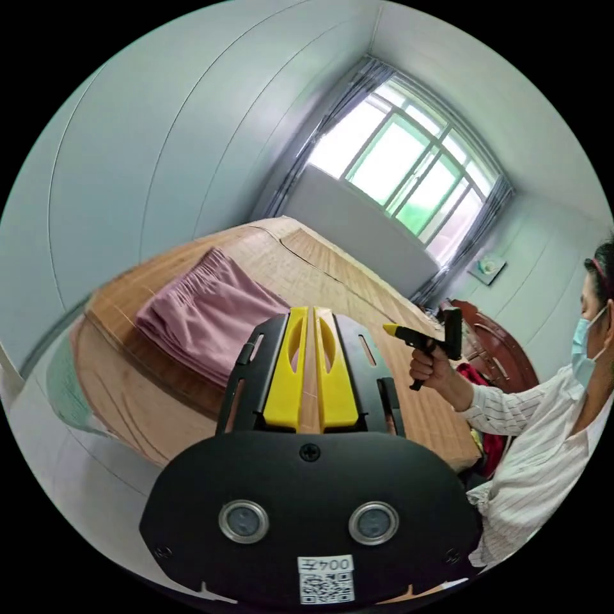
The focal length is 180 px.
Measured from the camera, is pixel (322, 203) farther than pixel (413, 275)?
=> No
Would you say pixel (279, 405) sits under 0.14m away from the camera?
=> Yes
How far into the scene is pixel (288, 187), counting from the camera? Roughly is fine.
=> About 2.0m
